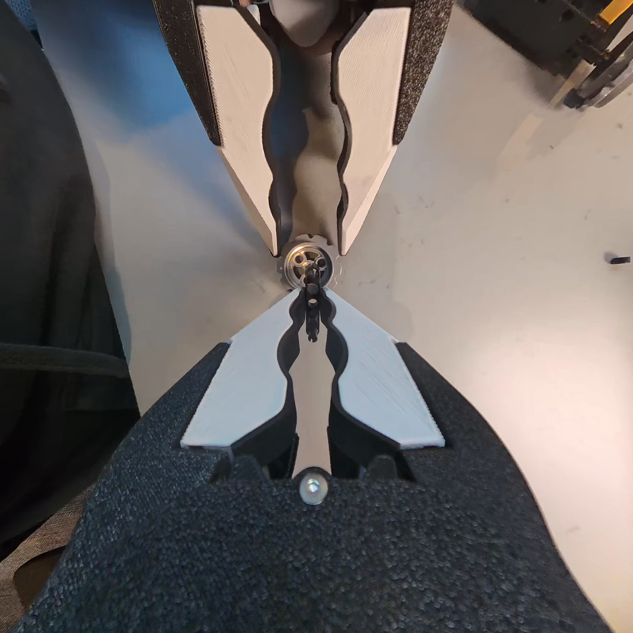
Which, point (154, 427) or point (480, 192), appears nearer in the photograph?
point (154, 427)

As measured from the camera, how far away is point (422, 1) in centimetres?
8.8

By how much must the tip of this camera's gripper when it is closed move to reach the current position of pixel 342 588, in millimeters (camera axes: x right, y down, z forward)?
(4, 55, -113)

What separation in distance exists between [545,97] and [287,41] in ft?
0.54

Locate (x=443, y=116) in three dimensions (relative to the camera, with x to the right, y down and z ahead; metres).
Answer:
(0.081, -0.128, 0.170)

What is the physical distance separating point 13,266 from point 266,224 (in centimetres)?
13.3

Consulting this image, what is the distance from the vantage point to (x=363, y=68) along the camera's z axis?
0.10 m

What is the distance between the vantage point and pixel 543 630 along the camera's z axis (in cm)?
3.7

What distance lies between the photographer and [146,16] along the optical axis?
17.0 centimetres

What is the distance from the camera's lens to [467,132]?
170 mm

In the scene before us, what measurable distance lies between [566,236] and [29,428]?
0.35 m

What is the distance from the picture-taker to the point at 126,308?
0.18 m

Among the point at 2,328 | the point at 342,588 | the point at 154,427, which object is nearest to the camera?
the point at 342,588

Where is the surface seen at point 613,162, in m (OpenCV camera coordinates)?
(0.189, -0.098, 0.169)

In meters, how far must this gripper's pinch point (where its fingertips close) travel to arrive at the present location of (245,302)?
0.06

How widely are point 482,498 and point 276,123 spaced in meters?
0.21

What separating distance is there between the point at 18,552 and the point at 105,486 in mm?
1585

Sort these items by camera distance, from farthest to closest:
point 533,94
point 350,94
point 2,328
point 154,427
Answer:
1. point 533,94
2. point 2,328
3. point 350,94
4. point 154,427

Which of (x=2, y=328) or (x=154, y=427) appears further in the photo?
(x=2, y=328)

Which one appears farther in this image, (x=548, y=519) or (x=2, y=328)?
(x=548, y=519)

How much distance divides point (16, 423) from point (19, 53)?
214 millimetres

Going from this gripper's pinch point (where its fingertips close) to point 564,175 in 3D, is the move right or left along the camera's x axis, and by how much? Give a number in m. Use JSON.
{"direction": "right", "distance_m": 0.159}

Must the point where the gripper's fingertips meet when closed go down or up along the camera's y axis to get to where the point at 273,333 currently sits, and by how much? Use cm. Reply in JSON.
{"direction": "down", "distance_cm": 2.1}

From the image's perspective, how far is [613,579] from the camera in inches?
7.35

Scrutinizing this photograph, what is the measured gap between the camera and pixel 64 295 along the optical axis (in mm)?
160

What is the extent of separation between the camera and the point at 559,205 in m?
0.17

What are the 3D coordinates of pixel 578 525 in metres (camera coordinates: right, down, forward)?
(0.182, 0.146, 0.185)
